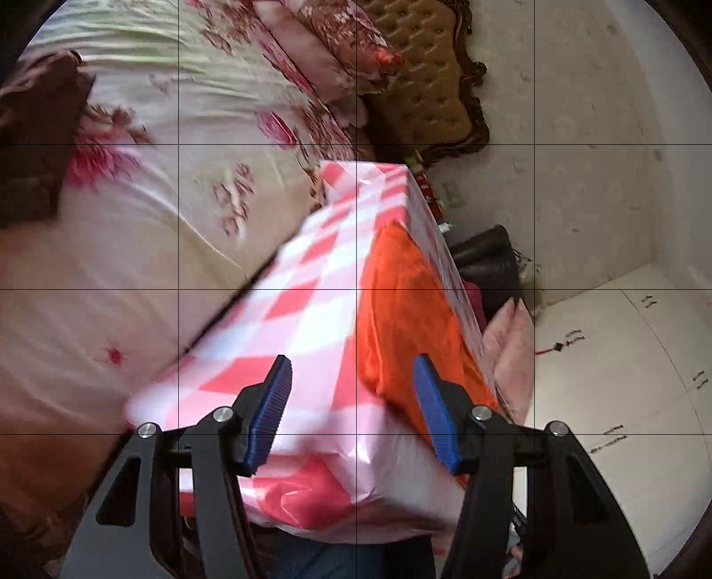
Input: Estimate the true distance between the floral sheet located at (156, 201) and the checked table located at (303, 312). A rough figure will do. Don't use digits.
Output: Twenty-two centimetres.
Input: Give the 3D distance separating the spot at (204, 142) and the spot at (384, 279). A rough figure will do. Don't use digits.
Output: Thirty-six centimetres.
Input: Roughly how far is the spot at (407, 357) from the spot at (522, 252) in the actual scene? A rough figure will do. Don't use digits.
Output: One hundred eighty-seven centimetres.
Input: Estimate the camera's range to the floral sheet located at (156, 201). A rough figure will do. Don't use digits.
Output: Twenty-four centimetres.
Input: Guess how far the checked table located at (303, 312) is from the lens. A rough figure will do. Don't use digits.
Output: Twenty-four centimetres.
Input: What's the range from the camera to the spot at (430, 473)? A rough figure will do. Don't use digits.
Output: Fifteen centimetres.
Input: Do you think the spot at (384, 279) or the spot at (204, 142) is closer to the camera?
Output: The spot at (384, 279).
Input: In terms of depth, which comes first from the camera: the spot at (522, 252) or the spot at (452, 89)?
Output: The spot at (452, 89).
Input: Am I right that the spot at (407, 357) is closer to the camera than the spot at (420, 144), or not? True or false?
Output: True.
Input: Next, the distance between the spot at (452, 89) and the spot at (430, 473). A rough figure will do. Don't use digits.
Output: One hundred sixty-five centimetres.
